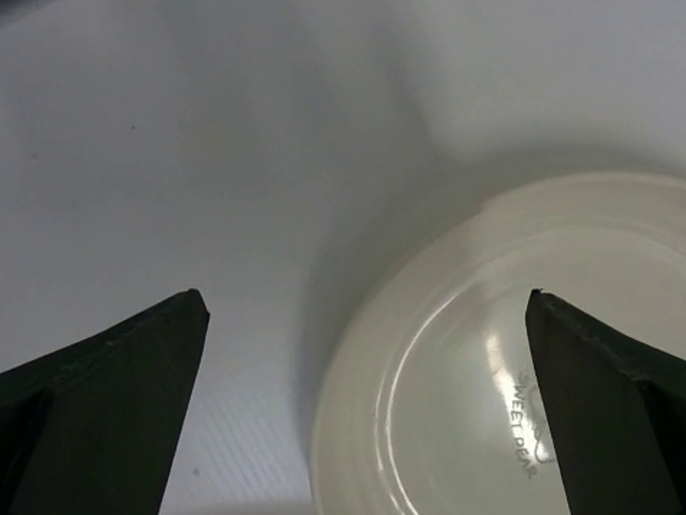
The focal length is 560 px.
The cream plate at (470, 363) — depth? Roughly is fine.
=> Approx. 208 mm
